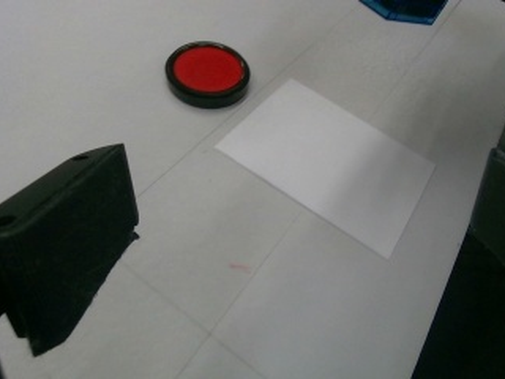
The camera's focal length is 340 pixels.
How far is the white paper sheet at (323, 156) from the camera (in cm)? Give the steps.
Physical size ≈ 14.7 cm
Edges: (252, 112), (410, 211)
Size in the image = sqrt((410 - 252)^2 + (211 - 112)^2) = 186 px
Depth = focal length * physical size / size in the image = 340 * 14.7 / 186 = 26.9 cm
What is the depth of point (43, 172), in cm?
22.3
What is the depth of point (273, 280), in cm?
21.3
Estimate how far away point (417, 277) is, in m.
0.231
